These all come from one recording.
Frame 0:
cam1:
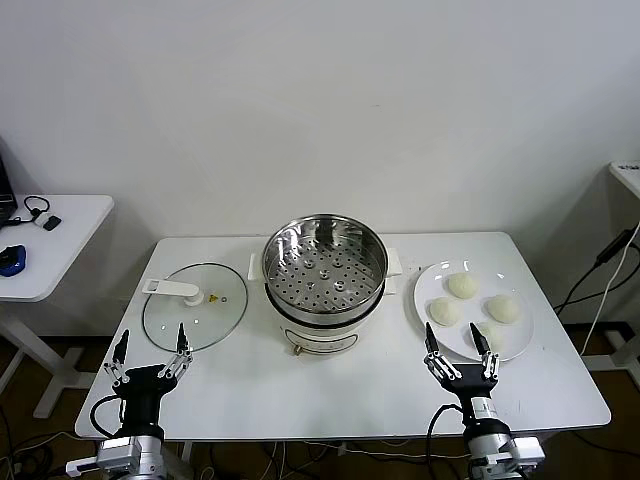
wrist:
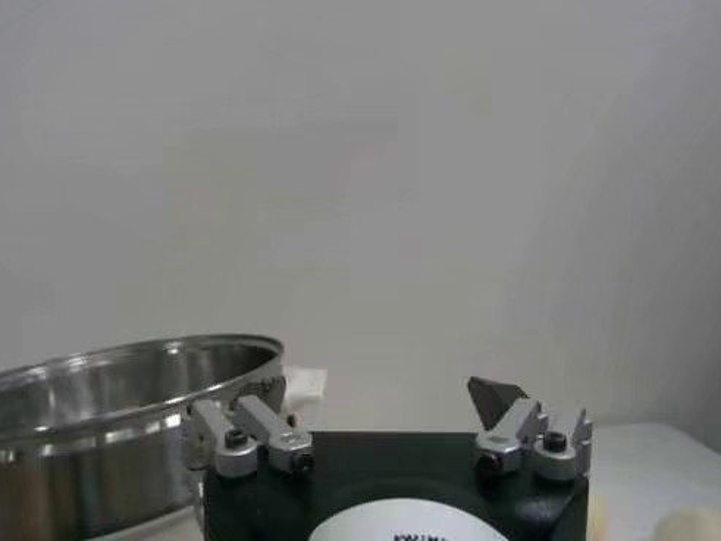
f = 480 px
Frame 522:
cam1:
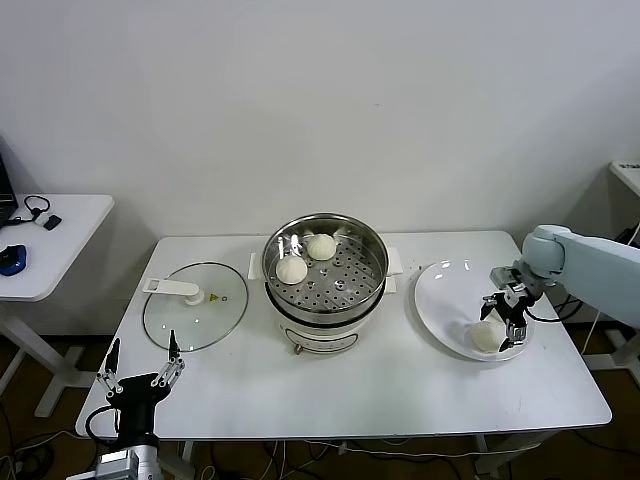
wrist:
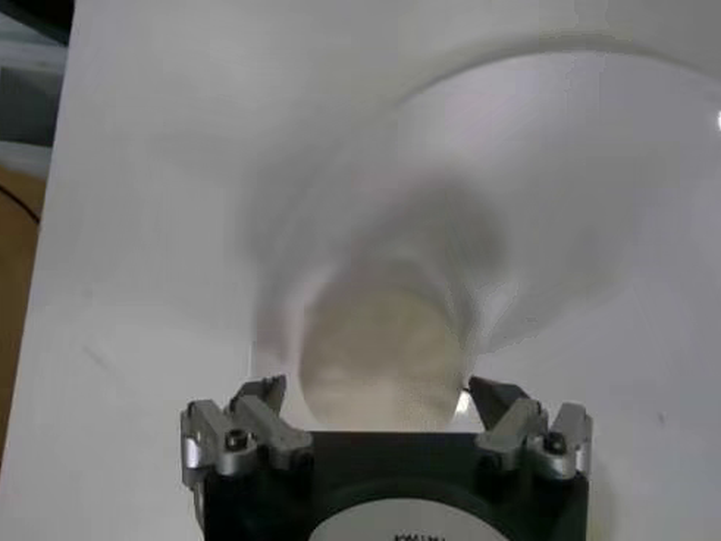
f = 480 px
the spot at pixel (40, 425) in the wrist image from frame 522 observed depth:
0.27 m
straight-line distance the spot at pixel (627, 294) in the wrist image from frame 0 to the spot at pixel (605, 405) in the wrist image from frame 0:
0.17 m
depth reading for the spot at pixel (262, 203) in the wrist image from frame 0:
0.67 m
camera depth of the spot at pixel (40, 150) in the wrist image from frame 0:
0.62 m
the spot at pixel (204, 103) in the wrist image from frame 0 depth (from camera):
0.64 m
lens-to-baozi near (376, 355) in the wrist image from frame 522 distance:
0.21 m
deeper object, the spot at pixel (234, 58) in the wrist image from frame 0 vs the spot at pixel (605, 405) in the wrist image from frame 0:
the spot at pixel (605, 405) in the wrist image from frame 0
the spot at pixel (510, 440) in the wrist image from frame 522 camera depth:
0.15 m
